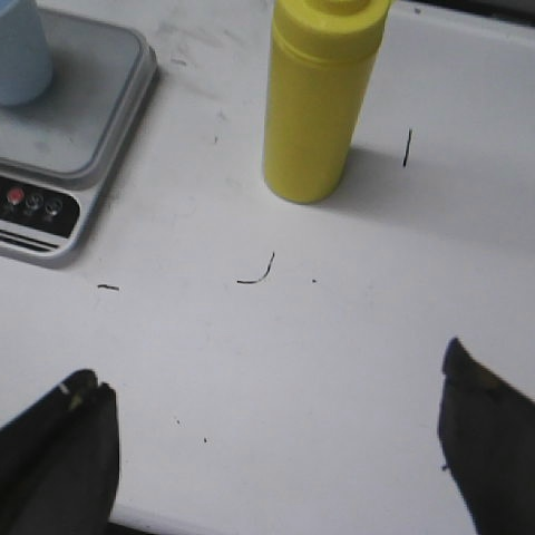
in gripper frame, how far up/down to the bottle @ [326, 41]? up: 74 millimetres
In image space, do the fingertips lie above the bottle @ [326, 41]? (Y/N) N
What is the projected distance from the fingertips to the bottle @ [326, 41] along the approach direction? 203 millimetres
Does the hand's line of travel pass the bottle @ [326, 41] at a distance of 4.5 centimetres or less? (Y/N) N
